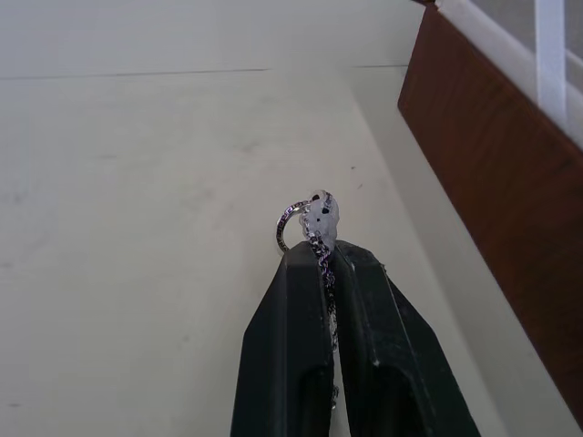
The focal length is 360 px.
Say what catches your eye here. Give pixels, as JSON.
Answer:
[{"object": "thin chain", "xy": [324, 260]}]

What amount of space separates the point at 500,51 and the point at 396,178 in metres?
0.06

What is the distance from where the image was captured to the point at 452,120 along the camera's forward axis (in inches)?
5.84

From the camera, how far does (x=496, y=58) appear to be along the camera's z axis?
0.404ft

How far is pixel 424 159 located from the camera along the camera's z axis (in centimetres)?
17.2

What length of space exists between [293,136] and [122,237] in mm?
92

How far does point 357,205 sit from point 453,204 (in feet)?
0.14

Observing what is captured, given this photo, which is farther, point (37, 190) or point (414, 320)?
point (37, 190)

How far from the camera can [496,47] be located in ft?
0.40

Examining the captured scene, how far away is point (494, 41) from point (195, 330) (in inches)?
5.50

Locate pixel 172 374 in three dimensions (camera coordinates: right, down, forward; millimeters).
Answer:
(-34, 45, 102)

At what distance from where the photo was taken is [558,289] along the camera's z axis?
10.1 cm

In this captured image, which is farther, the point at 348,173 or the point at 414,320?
the point at 348,173

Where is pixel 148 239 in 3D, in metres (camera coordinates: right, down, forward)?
(-0.053, 0.008, 0.133)

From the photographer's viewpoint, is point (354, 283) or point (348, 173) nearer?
point (354, 283)

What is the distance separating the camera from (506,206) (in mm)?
120

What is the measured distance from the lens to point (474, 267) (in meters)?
0.13

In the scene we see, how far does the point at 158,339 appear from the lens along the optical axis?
109 millimetres
